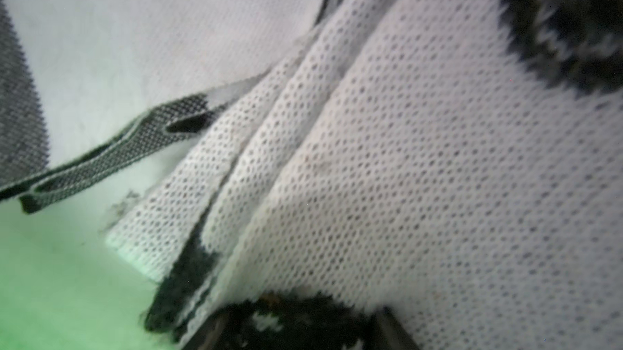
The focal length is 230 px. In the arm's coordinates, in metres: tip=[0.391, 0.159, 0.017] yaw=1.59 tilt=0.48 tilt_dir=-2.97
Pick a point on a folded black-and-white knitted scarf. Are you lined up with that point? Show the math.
Folded black-and-white knitted scarf: pixel (427, 157)
Spot straight below the gripper: (295, 315)
Error right in the image ≈ 0.044 m
Error up in the image ≈ 0.059 m
Image right, in the arm's axes = (cos(yaw), sin(yaw)) = (cos(1.59), sin(1.59)) = (-0.019, 1.000)
Image up, in the arm's axes = (-sin(yaw), cos(yaw)) = (-1.000, -0.019)
Move = error right × image right + error up × image up = 0.044 × (-0.019, 1.000) + 0.059 × (-1.000, -0.019) = (-0.060, 0.043) m
Target = tip + move = (0.391, 0.159) + (-0.060, 0.043) = (0.331, 0.202) m
Length of the move = √((-0.060)² + 0.043²) = 0.074 m
Lined up (within 0.02 m)? 0.074 ≥ 0.02, so no
